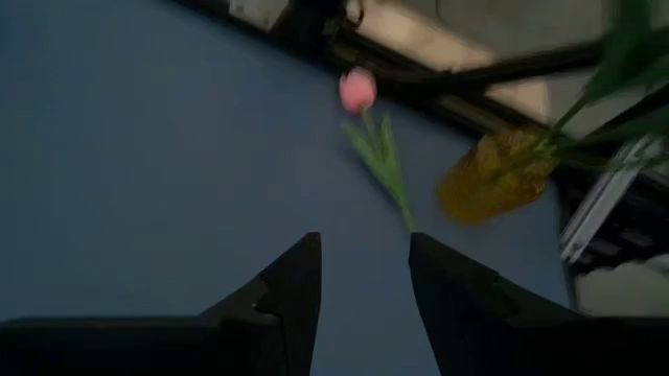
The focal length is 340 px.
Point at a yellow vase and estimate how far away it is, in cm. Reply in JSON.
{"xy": [493, 183], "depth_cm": 29.6}
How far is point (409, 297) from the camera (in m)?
0.298
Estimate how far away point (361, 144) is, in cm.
33.8
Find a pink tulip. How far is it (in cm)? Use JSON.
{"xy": [356, 83], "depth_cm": 36.1}
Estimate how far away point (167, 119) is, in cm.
30.5
